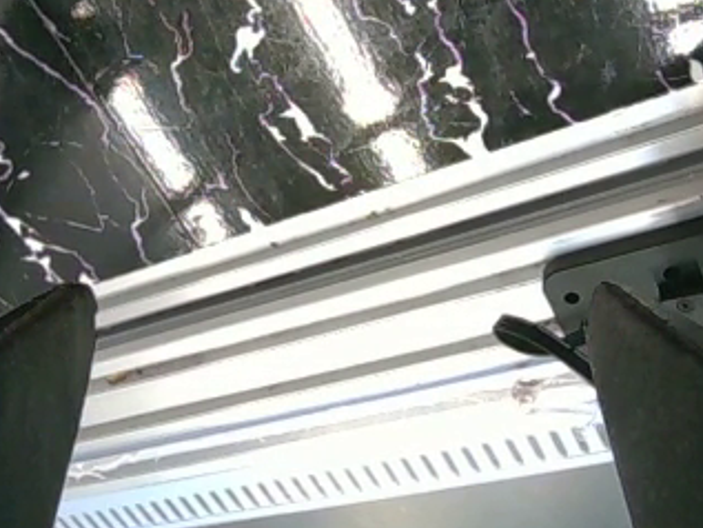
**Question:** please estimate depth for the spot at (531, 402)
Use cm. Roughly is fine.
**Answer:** Depth: 40cm.

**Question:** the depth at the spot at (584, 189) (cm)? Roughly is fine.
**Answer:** The spot at (584, 189) sits about 34cm away.

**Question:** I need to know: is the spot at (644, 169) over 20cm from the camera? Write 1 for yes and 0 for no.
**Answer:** 1

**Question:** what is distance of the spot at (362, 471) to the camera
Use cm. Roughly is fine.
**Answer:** Approximately 46cm.

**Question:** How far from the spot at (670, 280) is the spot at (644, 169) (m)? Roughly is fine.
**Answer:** About 0.05m apart.

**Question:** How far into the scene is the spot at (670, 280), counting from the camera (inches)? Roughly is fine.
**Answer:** The camera is 13in from the spot at (670, 280).

